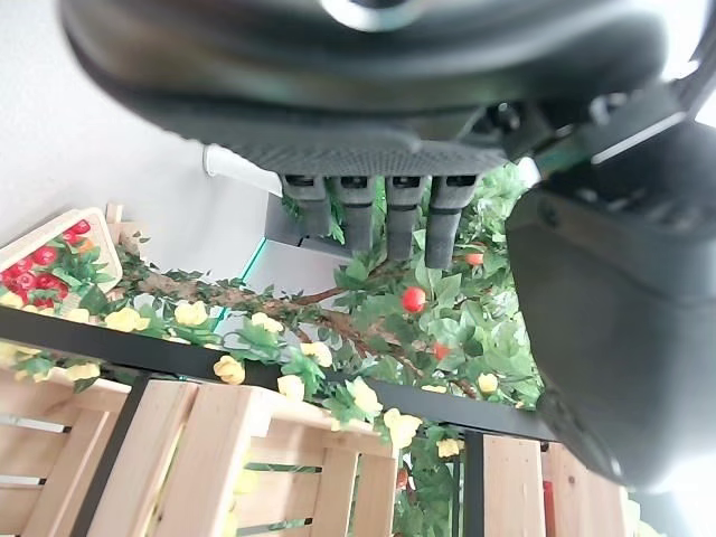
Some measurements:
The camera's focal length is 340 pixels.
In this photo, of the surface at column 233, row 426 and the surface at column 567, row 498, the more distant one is the surface at column 567, row 498.
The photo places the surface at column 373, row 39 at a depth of 4.5 centimeters.
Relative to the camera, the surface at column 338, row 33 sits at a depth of 4.4 centimeters.
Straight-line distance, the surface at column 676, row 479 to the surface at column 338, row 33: 11.7 centimeters.
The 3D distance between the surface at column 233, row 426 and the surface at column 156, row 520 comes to 8.1 centimeters.
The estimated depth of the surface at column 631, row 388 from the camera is 7.6 centimeters.
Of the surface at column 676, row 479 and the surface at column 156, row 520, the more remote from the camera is the surface at column 156, row 520.
